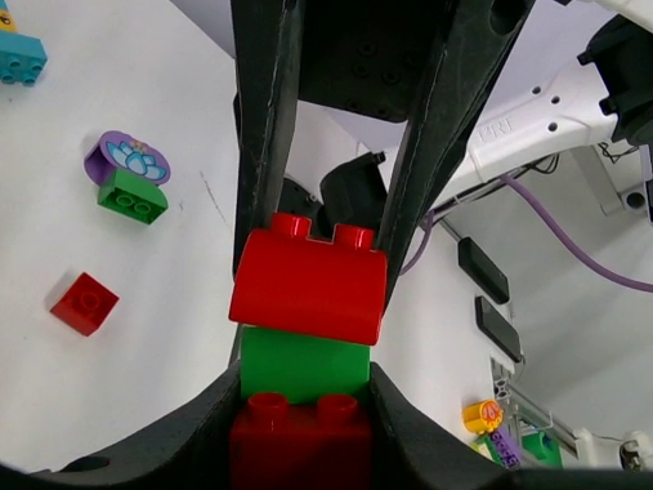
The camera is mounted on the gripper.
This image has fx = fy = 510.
Query: Measuring distance in pixels from the image's bottom edge, which of the red lego seen at (298, 284) or the green brick seen at (126, 194) is closer?
Result: the red lego
Query: Which appears later when sweeping across the photo from right to left, the red lego seen at (298, 284) or the green brick seen at (126, 194)?
Result: the green brick
Query: Would turning the camera left reduce the error in centring the green brick seen at (126, 194)?
Result: yes
Query: First claim: the green brick seen at (126, 194) is closer to the camera than the red lego seen at (298, 284). Second claim: the red lego seen at (298, 284) is closer to the camera than the green brick seen at (126, 194). Which should be accepted, the second claim or the first claim?
Result: the second claim
